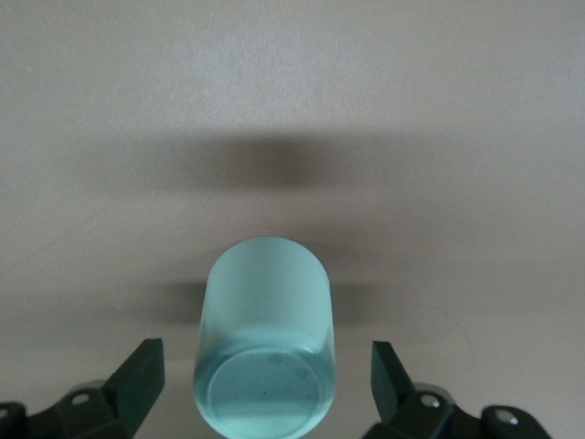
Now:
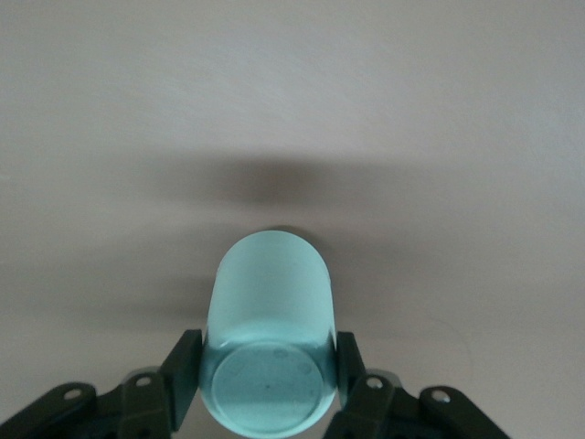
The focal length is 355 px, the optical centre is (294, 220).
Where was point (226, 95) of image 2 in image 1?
[131, 59]
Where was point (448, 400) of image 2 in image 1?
on the gripper
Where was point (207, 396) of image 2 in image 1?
moved
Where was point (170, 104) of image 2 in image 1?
[64, 78]
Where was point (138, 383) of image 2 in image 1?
on the gripper
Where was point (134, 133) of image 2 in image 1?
[27, 119]
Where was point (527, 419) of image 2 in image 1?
[538, 404]
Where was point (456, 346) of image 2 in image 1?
[449, 332]
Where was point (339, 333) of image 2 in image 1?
on the gripper
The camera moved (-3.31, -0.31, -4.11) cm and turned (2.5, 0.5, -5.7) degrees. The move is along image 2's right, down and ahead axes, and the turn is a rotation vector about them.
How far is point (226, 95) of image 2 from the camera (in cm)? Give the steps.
Match in image 1: (131, 59)
Lens distortion: small
Corrected for the turn = (131, 59) rotated by (-2.5, -0.5, 5.7) degrees = (146, 62)
Shift in x = 146 - 226 = -80 px
Pixels from centre = 146 - 294 = -148 px
Depth = (focal length * move right - pixels from centre * move ahead) / shift = (355 * (-3.31) - (-148) * (-4.11)) / (-80) = (-1175.05 - 608.28) / (-80) = -1783.33 / (-80) = 22.3 cm
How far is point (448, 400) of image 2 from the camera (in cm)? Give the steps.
Match in image 1: it moves with the camera, so can't triangulate
Depth by eye ~ 10.2 cm
